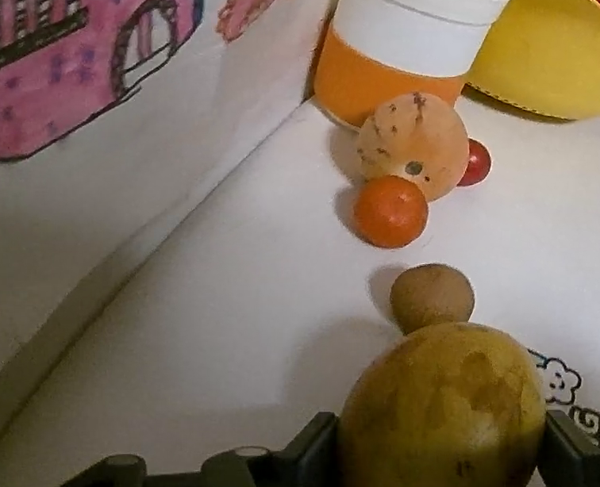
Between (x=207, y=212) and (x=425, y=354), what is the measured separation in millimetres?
127

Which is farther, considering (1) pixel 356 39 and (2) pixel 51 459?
(1) pixel 356 39

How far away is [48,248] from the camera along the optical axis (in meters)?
0.132

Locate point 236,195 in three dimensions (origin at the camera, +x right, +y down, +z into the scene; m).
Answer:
(-0.027, -0.020, 0.244)

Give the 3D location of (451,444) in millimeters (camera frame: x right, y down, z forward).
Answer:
(30, 42, 114)

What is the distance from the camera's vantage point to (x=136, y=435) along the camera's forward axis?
0.158m

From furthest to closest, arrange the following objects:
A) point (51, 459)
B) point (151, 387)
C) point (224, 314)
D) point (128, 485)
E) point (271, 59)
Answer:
point (271, 59) → point (224, 314) → point (151, 387) → point (51, 459) → point (128, 485)

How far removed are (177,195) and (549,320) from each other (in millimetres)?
157

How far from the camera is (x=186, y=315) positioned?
19.4 cm

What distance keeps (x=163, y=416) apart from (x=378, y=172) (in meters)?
0.138

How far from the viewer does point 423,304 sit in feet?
0.654

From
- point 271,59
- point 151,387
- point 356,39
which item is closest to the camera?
point 151,387

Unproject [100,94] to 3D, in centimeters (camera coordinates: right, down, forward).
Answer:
(-4.8, -3.5, 13.0)

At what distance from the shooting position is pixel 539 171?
322 mm

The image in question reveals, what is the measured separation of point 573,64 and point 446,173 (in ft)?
0.461

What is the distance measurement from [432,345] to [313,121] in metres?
0.192

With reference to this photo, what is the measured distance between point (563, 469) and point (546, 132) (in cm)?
30.6

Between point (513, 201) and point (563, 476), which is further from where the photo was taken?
point (513, 201)

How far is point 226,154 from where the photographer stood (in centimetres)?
24.2

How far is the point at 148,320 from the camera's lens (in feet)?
0.623

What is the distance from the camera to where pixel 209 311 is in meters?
0.198

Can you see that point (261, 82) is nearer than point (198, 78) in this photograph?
No

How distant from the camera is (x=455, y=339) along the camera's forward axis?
0.134 metres
